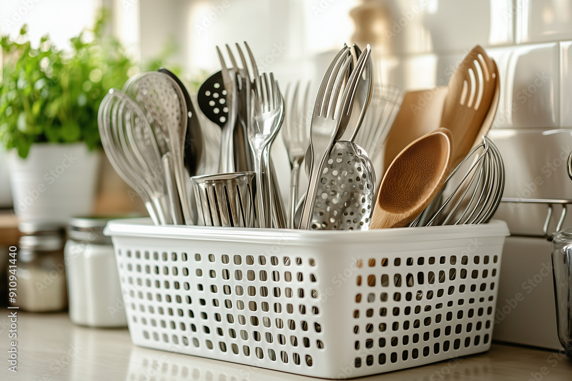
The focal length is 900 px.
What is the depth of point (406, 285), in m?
0.720
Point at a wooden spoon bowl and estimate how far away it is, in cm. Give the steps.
Pixel: (413, 180)
Edge pixels: (377, 228), (448, 130)
Span in the image = sqrt((448 - 377)**2 + (228 - 130)**2) = 121 px
Real span ~ 10.1 cm
Depth = focal length * real span / span in the image = 900 * 10.1 / 121 = 75.1 cm
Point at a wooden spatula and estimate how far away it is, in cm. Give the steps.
Pixel: (469, 101)
Edge pixels: (453, 165), (481, 47)
Span in the image = sqrt((481 - 453)**2 + (165 - 47)**2) = 121 px
Real span ~ 10.9 cm
Depth = focal length * real span / span in the image = 900 * 10.9 / 121 = 81.1 cm
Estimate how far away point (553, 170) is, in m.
0.795
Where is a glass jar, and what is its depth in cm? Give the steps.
Pixel: (93, 274)
Edge pixels: (84, 217), (101, 325)
Span in the image = sqrt((101 - 84)**2 + (325 - 217)**2) = 109 px
Real span ~ 11.1 cm
Depth = focal length * real span / span in the image = 900 * 11.1 / 109 = 91.7 cm
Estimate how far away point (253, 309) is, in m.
0.741
